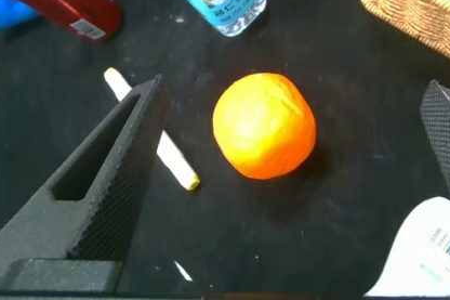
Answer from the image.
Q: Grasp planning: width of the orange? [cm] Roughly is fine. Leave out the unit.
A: 7
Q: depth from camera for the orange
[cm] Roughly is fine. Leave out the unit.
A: 23
